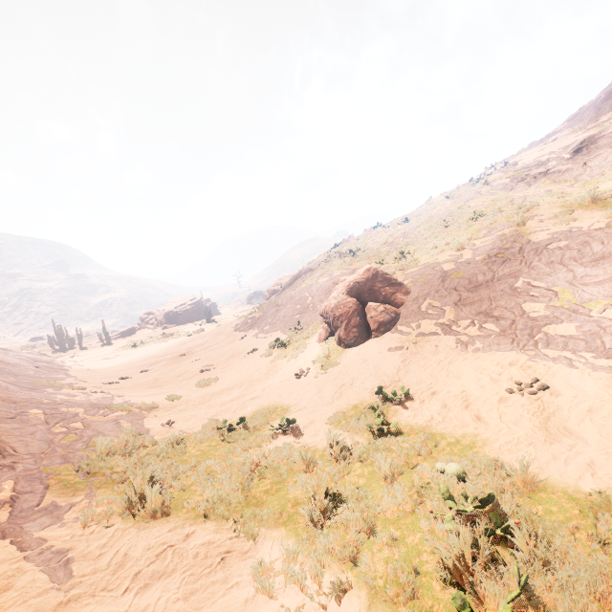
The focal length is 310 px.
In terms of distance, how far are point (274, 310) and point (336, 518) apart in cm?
1770

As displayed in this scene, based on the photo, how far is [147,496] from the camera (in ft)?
15.4

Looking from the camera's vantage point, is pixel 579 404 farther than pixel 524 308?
No

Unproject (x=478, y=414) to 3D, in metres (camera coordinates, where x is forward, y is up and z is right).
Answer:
(6.27, -2.23, 3.54)

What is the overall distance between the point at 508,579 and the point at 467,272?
391 inches

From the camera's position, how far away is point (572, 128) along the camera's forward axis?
78.9 ft

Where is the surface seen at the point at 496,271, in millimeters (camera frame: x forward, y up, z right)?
(10445, 1191, 6512)

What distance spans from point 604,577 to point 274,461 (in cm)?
481

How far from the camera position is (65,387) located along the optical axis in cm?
1357

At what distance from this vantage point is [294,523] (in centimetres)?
452

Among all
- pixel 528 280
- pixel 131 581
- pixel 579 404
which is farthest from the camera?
pixel 528 280

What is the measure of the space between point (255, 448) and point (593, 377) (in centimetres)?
721

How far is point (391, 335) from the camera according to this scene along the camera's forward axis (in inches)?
439

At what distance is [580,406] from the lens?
5621 millimetres

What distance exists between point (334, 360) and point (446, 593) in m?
8.23

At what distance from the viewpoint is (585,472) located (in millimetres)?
4387

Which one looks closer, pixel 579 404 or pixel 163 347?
pixel 579 404

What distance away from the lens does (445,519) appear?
3.96 m

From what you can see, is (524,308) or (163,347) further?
(163,347)

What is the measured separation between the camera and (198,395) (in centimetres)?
1178

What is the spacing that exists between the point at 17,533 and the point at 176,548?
83.6 inches

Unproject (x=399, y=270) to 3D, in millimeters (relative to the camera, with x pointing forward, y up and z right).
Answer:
(15312, 1794, 4666)

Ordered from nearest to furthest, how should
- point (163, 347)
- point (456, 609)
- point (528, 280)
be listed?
point (456, 609), point (528, 280), point (163, 347)
